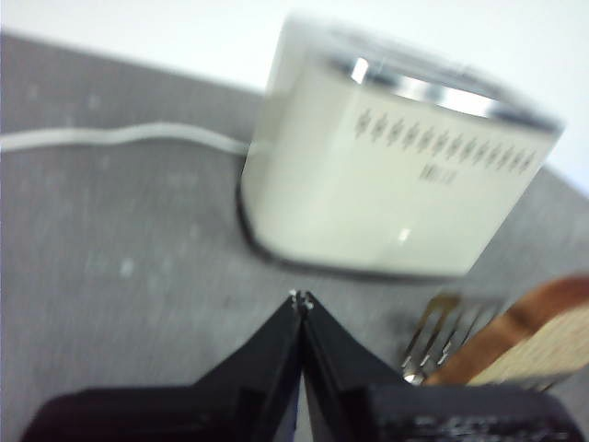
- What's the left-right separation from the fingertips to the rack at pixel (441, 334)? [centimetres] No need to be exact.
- Right by 12cm.
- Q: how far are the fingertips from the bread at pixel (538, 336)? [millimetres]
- Roughly 162mm.
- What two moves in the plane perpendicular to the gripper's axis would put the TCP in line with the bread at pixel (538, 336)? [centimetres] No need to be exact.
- Right by 13cm and down by 7cm.
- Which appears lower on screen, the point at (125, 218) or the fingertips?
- The fingertips.
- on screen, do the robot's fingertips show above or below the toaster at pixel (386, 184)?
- Below.
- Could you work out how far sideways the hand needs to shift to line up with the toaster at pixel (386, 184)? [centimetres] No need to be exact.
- Right by 7cm.
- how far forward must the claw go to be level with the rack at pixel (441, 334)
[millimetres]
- Roughly 200mm.
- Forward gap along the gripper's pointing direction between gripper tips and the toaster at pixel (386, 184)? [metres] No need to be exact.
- Roughly 0.20m.
